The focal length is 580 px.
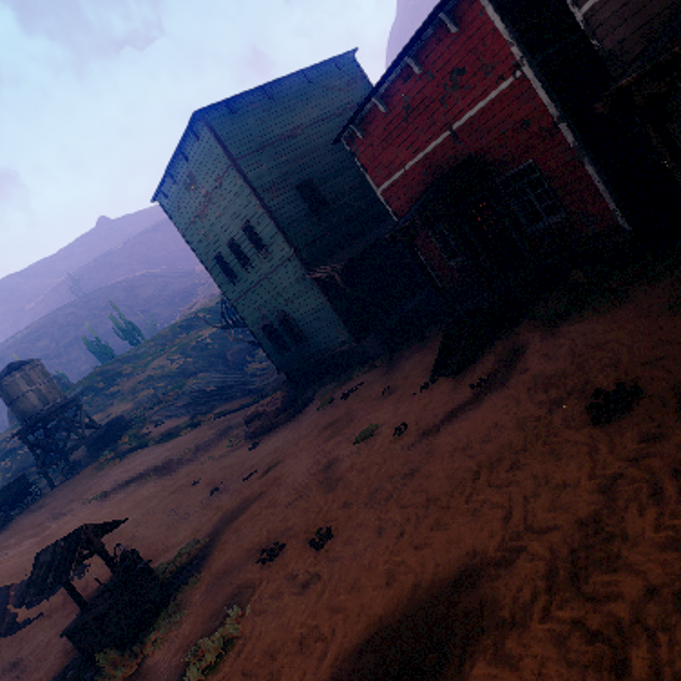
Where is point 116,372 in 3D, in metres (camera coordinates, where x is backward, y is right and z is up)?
(-50.08, -18.14, -2.30)

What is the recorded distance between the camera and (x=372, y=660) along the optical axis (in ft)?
22.5

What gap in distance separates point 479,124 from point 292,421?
13.1 meters

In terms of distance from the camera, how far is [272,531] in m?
12.5

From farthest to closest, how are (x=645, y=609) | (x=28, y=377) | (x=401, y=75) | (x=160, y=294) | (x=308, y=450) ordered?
(x=160, y=294), (x=28, y=377), (x=308, y=450), (x=401, y=75), (x=645, y=609)

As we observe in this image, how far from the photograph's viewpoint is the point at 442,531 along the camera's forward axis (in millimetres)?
8171

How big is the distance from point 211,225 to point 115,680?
1795 centimetres

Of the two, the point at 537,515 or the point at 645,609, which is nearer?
the point at 645,609

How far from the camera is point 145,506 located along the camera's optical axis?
21910 millimetres

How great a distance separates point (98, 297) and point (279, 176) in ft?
223

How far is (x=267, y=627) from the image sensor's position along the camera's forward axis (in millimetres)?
9080

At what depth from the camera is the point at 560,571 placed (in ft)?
19.5

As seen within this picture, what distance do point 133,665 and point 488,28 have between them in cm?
1379

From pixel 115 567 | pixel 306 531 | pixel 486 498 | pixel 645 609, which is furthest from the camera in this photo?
pixel 115 567

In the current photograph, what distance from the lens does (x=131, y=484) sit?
25.6 m

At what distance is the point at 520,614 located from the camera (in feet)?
19.2

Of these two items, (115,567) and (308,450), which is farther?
(308,450)

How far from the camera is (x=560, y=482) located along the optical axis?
7278 millimetres

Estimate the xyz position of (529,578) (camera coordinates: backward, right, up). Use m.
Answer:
(-6.20, 2.01, -2.47)

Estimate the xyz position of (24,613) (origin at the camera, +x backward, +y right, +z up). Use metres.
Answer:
(-19.42, -9.43, -8.09)

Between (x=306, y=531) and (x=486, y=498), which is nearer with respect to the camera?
(x=486, y=498)

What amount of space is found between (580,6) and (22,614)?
72.0 ft

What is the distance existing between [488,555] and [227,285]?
22.4 metres
